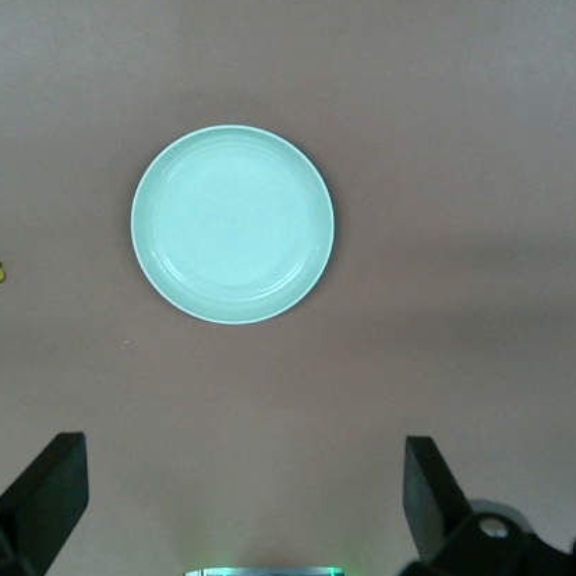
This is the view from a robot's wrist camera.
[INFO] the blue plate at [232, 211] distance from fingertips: 40 cm
